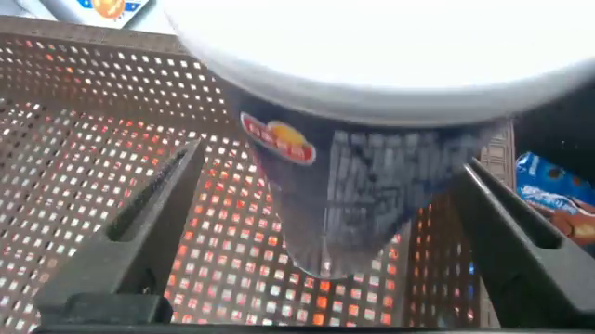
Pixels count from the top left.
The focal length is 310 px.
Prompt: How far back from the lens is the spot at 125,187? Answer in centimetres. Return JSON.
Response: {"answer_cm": 25.0}

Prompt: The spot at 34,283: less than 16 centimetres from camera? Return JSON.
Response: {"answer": false}

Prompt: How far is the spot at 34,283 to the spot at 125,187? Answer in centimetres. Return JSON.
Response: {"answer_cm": 9.0}

